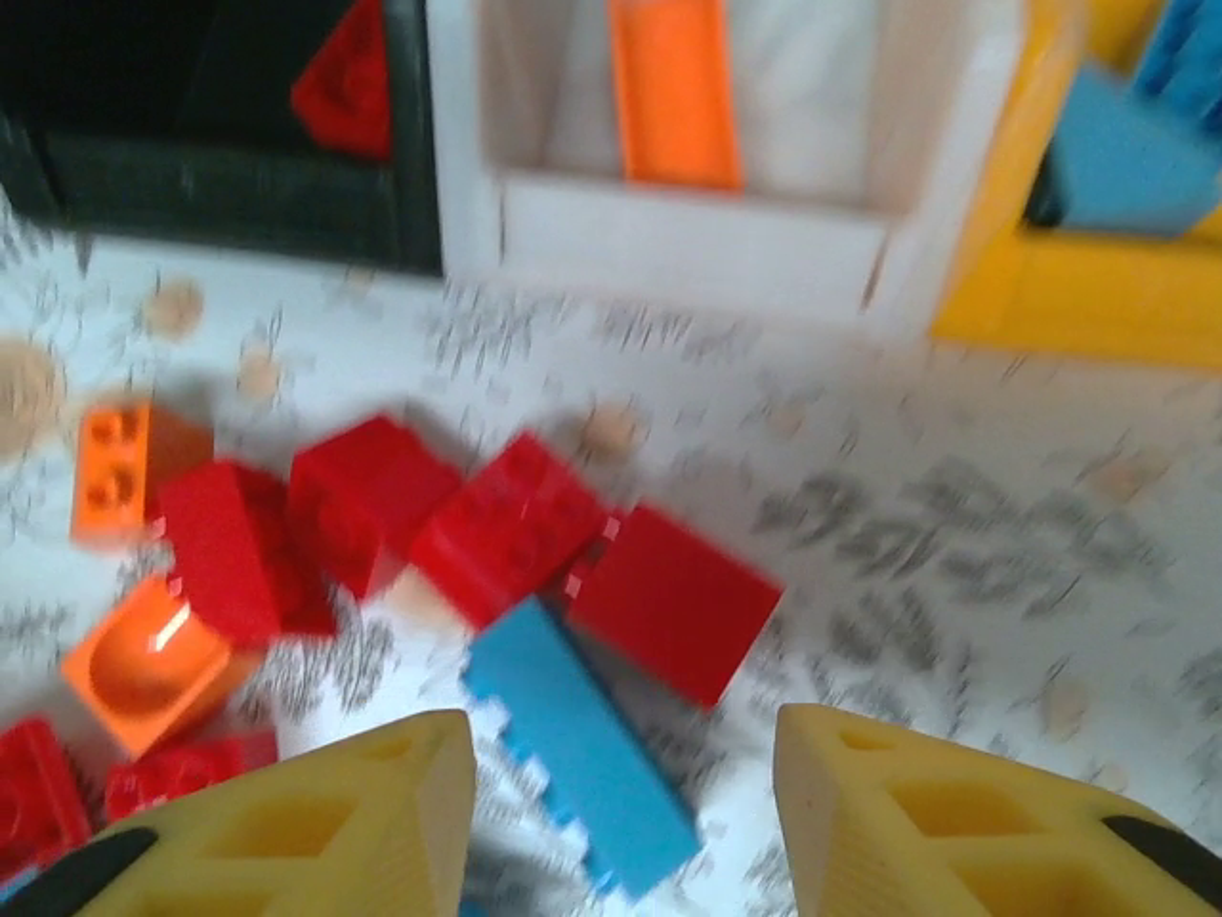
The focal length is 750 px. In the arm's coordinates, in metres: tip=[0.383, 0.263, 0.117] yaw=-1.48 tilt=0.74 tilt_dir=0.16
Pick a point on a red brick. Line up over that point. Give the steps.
Red brick: pixel (669, 602)
Spot straight below the gripper: (647, 716)
Gap right in the picture ≈ 0.006 m
Gap up in the picture ≈ 0.025 m
Picture right, in the arm's axes = (cos(yaw), sin(yaw)) = (cos(-1.48), sin(-1.48)) = (0.091, -0.996)
Picture up, in the arm's axes = (-sin(yaw), cos(yaw)) = (0.996, 0.091)
Move = gap right × picture right + gap up × picture up = 0.006 × (0.091, -0.996) + 0.025 × (0.996, 0.091) = (0.025, -0.004) m
New position = tip + move = (0.383, 0.263) + (0.025, -0.004) = (0.408, 0.259) m
Distance to move = √(0.025² + (-0.004)²) = 0.025 m
Lined up before moving (within 0.02 m)? 0.025 ≥ 0.02, so no
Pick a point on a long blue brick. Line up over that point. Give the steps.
Long blue brick: pixel (575, 746)
Spot straight below the gripper: (647, 716)
Gap right in the picture ≈ -0.014 m
Gap up in the picture ≈ -0.005 m
Picture right, in the arm's axes = (cos(yaw), sin(yaw)) = (cos(-1.48), sin(-1.48)) = (0.091, -0.996)
Picture up, in the arm's axes = (-sin(yaw), cos(yaw)) = (0.996, 0.091)
Move = gap right × picture right + gap up × picture up = -0.014 × (0.091, -0.996) + (-0.005) × (0.996, 0.091) = (-0.006, 0.013) m
New position = tip + move = (0.383, 0.263) + (-0.006, 0.013) = (0.377, 0.276) m
Distance to move = √((-0.006)² + 0.013²) = 0.014 m
Lined up before moving (within 0.02 m)? 0.014 < 0.02, so yes
